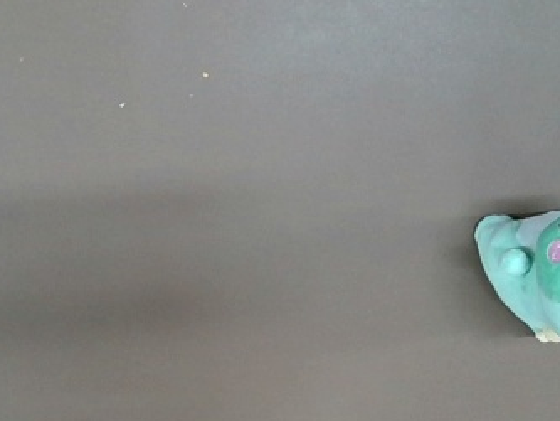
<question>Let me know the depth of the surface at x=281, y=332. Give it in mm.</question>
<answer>Estimated at 636 millimeters.</answer>
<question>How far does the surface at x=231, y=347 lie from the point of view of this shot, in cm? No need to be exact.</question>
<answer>It's about 64 centimeters away.</answer>
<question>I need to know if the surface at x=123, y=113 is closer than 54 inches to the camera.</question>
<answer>Yes</answer>
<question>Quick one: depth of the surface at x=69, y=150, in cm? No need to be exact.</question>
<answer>It's about 60 centimeters away.</answer>
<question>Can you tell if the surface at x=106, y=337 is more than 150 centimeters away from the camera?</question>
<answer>No</answer>
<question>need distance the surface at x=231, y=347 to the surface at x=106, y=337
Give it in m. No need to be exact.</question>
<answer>That's roughly 0.12 meters.</answer>
